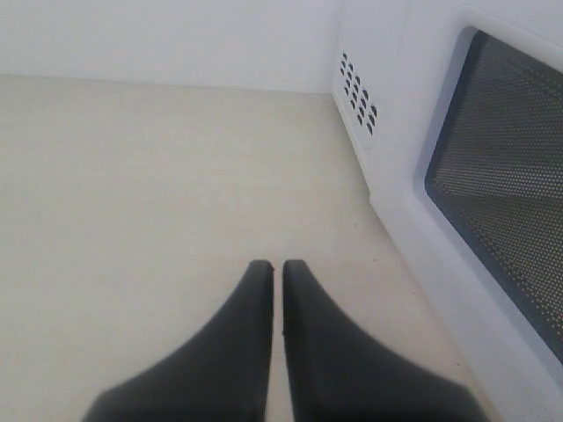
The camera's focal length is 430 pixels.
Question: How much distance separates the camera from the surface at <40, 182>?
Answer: 44.6 cm.

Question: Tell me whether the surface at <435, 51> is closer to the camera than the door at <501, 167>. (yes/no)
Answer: No.

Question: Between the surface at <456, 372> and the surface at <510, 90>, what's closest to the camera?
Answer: The surface at <510, 90>.

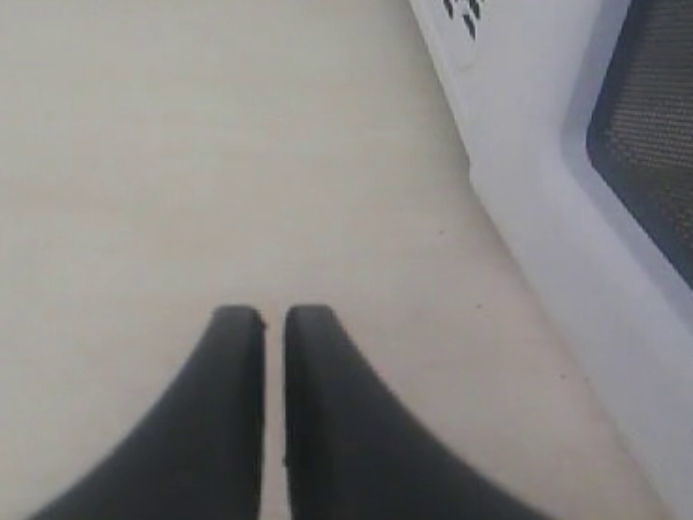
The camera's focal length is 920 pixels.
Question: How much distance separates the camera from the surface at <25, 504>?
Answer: 30.2 cm.

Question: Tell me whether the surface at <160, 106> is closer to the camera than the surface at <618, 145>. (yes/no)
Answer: No.

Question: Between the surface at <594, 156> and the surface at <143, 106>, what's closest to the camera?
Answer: The surface at <594, 156>.

